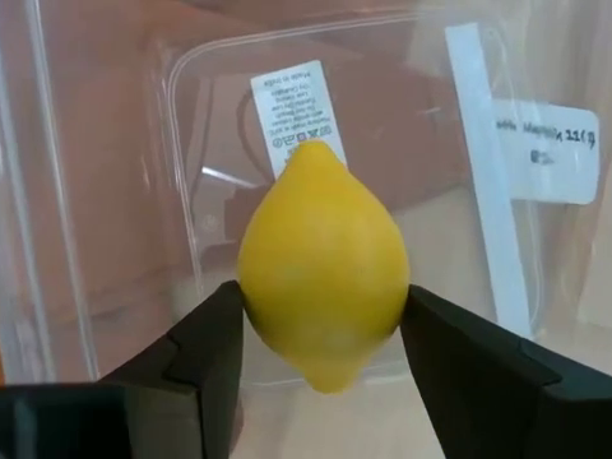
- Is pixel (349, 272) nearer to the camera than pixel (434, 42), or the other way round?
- pixel (349, 272)
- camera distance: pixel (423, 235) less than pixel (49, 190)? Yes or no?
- no
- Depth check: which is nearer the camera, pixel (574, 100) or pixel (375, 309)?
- pixel (375, 309)
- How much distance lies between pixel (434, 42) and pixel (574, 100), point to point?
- 57mm
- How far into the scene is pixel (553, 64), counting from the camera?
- 161mm
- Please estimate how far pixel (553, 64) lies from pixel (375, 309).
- 129mm
